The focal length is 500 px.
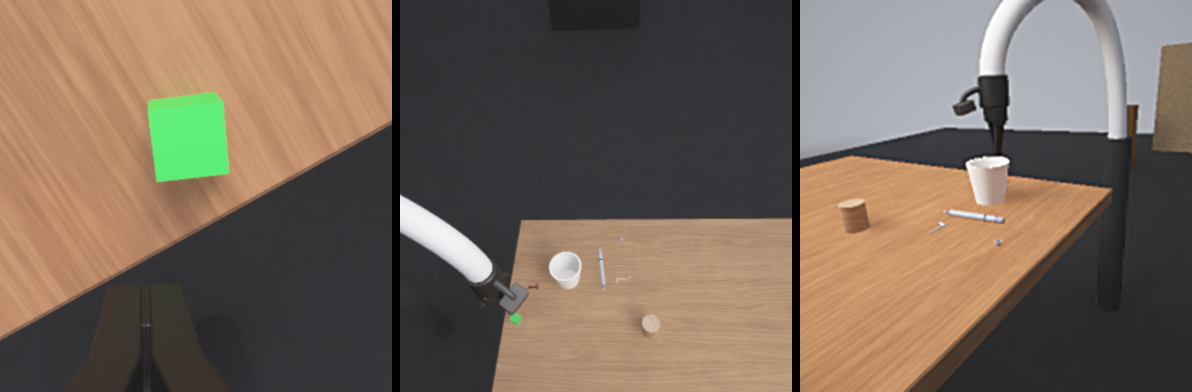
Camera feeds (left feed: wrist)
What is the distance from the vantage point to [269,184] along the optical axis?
0.530ft

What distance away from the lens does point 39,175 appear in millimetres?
155

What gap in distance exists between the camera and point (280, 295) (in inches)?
35.20

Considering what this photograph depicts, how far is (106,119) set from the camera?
0.151 meters

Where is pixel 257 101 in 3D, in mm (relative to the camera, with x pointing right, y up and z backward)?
(18, 29, -153)

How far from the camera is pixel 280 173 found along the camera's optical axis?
16.1 centimetres

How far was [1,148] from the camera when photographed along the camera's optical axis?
15.1cm

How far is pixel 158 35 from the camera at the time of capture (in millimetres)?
144

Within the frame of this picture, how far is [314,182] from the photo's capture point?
2.729 feet

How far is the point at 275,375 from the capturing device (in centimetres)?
94.6
